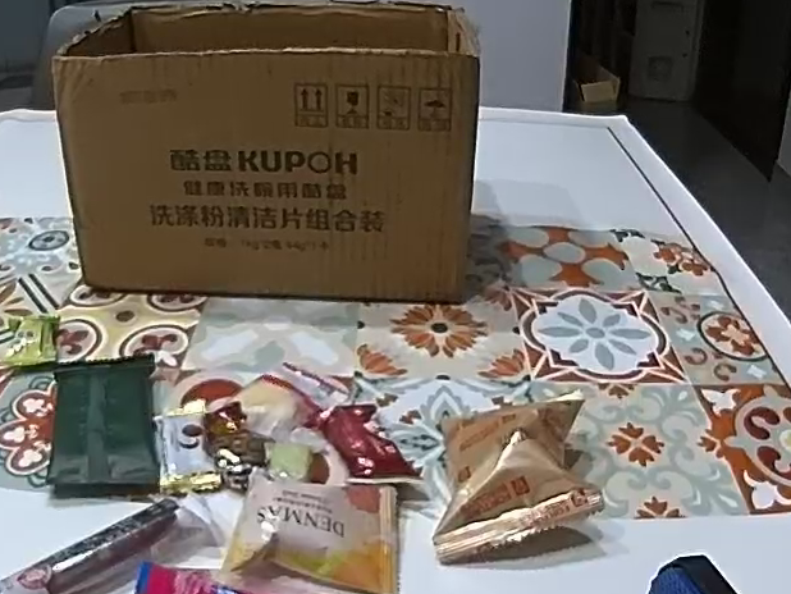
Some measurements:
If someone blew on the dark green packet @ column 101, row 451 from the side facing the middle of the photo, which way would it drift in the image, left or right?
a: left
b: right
a: left
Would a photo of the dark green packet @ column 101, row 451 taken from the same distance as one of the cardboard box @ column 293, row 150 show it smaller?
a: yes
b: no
a: yes
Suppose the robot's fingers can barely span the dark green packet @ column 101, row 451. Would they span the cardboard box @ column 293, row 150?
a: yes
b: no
b: no
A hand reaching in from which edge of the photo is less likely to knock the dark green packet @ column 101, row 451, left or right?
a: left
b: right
b: right
